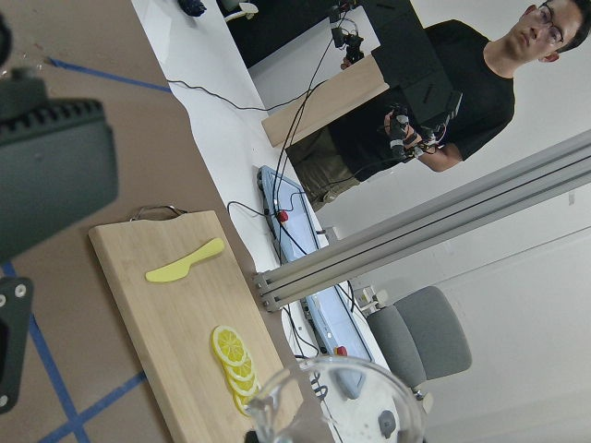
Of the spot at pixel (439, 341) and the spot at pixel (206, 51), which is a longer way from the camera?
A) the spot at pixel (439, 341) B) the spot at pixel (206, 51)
A) the spot at pixel (439, 341)
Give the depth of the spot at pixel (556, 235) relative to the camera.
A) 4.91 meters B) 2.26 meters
B) 2.26 meters
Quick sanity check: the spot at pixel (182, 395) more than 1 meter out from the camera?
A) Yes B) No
B) No
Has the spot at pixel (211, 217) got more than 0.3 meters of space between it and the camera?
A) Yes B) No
A) Yes
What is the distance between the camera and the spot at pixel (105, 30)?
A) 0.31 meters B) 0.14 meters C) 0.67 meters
C) 0.67 meters
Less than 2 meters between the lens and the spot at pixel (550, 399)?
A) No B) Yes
A) No
